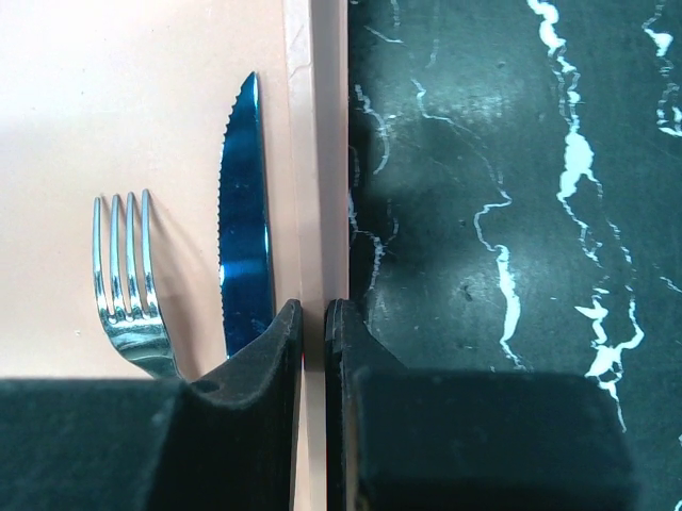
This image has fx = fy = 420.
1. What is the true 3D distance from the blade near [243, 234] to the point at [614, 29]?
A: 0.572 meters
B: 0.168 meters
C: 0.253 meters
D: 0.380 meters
B
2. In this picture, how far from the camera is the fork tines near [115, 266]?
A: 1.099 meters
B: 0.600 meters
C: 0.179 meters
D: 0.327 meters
C
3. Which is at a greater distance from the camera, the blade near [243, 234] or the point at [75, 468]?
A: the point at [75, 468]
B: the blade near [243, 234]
B
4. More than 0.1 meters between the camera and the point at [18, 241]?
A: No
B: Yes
B
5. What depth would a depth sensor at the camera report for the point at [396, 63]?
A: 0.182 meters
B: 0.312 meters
A
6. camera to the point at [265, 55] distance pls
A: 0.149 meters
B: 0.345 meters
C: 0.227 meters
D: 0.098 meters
A
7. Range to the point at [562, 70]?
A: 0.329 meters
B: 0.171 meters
B
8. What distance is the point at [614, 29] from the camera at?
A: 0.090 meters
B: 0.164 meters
B
